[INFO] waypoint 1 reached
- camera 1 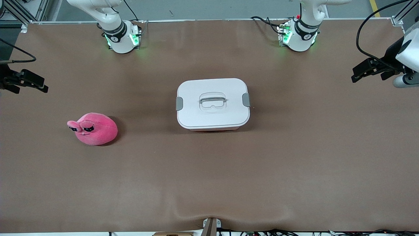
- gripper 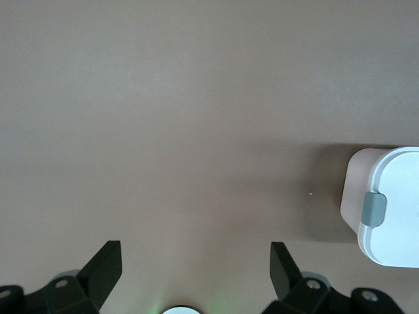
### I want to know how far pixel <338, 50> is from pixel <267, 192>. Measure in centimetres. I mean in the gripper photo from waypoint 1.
36.4

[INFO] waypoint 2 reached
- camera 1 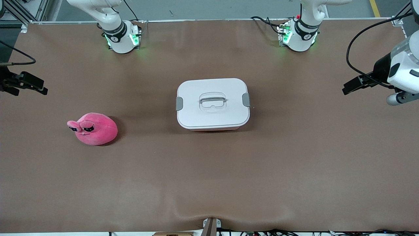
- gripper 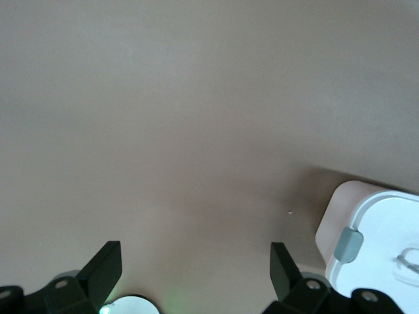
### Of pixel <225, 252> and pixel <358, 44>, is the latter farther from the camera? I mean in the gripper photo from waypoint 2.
No.

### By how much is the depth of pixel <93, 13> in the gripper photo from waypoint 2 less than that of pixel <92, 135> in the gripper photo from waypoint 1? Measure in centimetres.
9.0

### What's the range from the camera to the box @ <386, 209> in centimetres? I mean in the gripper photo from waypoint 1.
46.9

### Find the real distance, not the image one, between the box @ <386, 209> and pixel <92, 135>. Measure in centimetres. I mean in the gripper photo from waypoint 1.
64.4

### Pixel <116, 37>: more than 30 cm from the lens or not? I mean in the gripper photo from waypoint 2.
Yes.

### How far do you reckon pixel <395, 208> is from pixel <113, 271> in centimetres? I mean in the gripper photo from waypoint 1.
51.5

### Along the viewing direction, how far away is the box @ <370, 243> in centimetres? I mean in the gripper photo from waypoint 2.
45.9

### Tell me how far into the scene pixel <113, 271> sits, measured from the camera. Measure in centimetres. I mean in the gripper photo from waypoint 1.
14.2

